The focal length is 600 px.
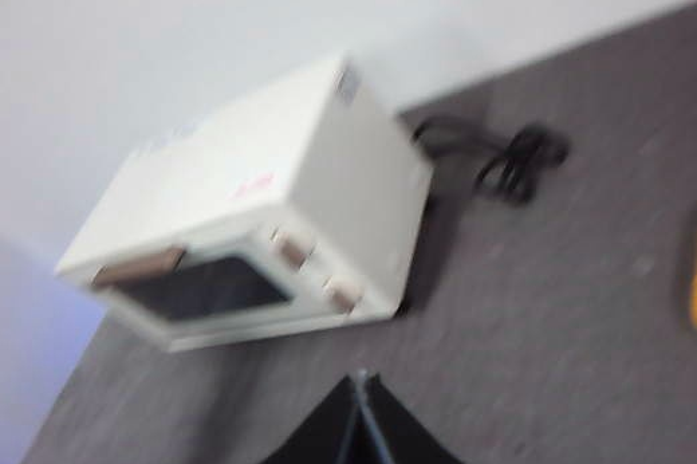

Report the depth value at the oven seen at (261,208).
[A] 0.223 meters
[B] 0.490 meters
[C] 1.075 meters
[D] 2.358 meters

[B]

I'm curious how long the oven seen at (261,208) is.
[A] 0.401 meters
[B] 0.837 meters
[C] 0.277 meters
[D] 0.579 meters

[A]

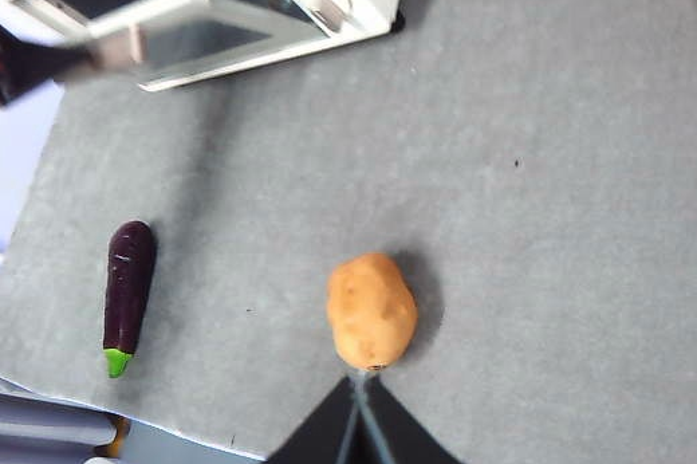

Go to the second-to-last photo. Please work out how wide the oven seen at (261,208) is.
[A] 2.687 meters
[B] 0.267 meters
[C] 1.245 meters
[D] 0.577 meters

[B]

